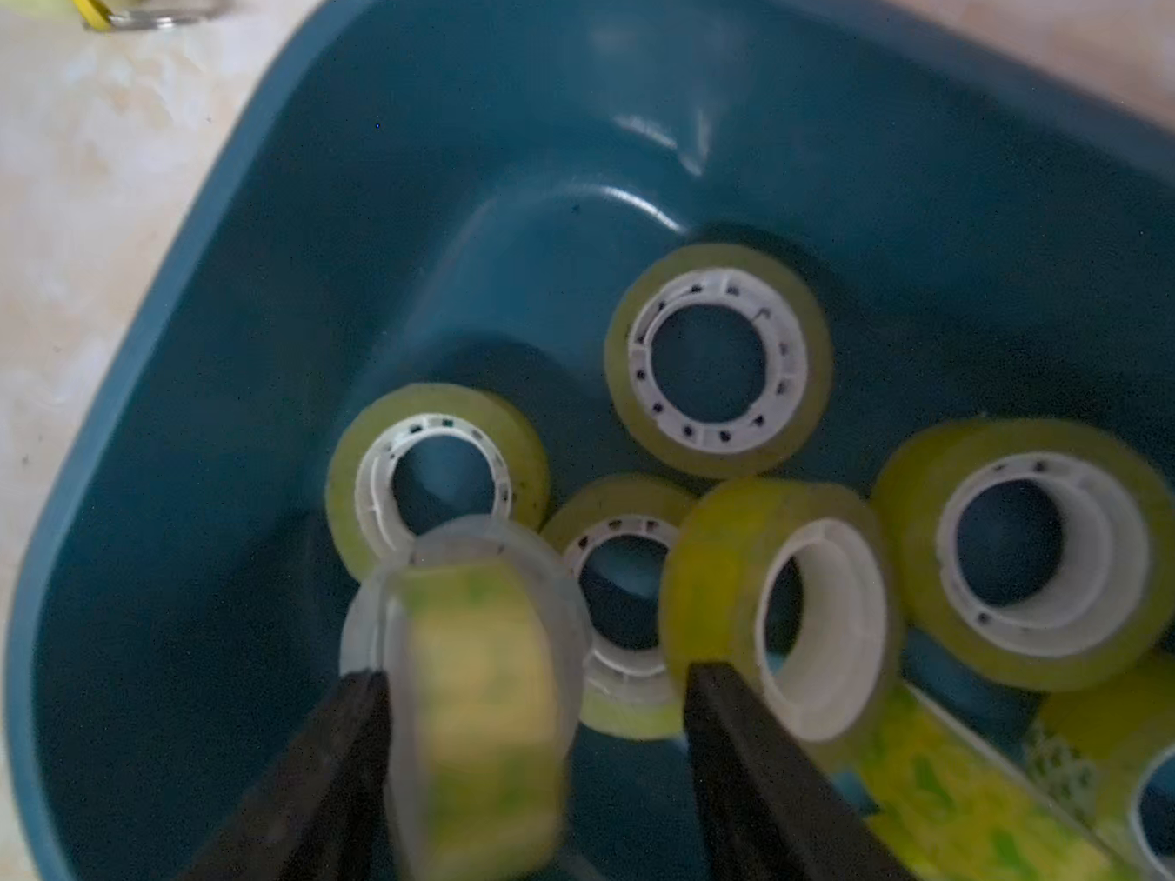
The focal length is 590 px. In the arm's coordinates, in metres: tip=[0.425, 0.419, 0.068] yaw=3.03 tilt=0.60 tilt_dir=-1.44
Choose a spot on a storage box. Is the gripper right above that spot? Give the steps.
Storage box: at (377, 140)
Spot straight below the gripper: (528, 719)
Offset right in the image ≈ -0.031 m
Offset up in the image ≈ 0.094 m
Image right, in the arm's axes = (cos(yaw), sin(yaw)) = (cos(3.03), sin(3.03)) = (-0.994, 0.111)
Image up, in the arm's axes = (-sin(yaw), cos(yaw)) = (-0.111, -0.994)
Move = offset right · image right + offset up · image up = -0.031 · (-0.994, 0.111) + 0.094 · (-0.111, -0.994) = (0.020, -0.097) m
Target = tip + move = (0.425, 0.419) + (0.020, -0.097) = (0.445, 0.322) m
Distance to move = √(0.020² + (-0.097)²) = 0.099 m
Lined up (within 0.02 m)? 0.099 ≥ 0.02, so no
